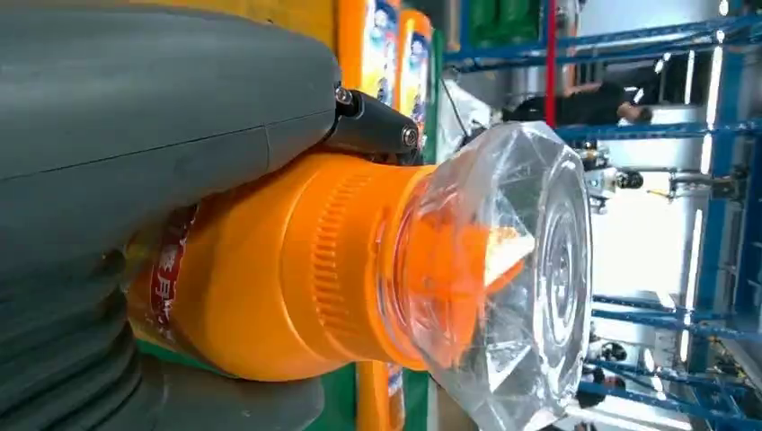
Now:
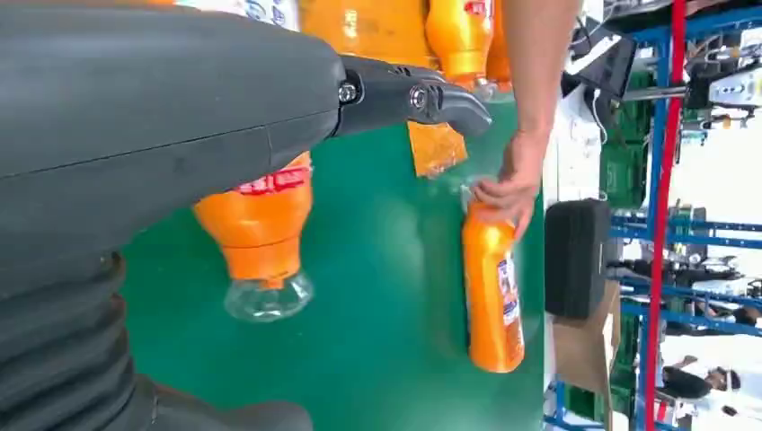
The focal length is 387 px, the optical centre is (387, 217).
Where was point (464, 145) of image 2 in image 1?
hidden
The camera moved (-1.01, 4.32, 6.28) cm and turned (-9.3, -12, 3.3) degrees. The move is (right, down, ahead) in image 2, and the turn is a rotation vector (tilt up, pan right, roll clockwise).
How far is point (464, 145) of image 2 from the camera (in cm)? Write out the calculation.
Same point in image 1: hidden, so can't triangulate
Depth by eye ≈ 56.0 cm
